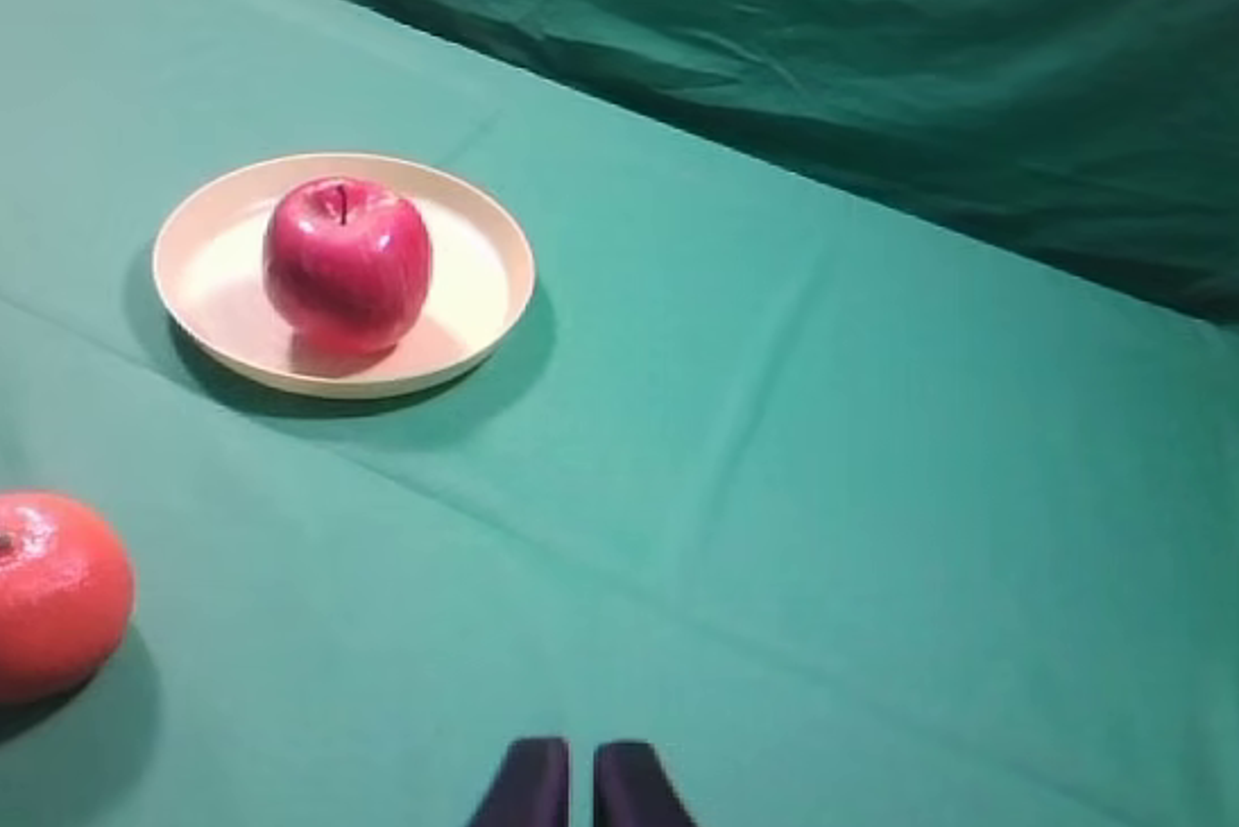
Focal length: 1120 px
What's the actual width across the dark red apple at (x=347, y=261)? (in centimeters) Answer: 7.5
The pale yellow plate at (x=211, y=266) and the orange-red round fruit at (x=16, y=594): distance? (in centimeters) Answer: 24.4
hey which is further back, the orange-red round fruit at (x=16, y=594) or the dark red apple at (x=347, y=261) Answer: dark red apple
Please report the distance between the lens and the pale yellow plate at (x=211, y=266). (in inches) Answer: 22.1
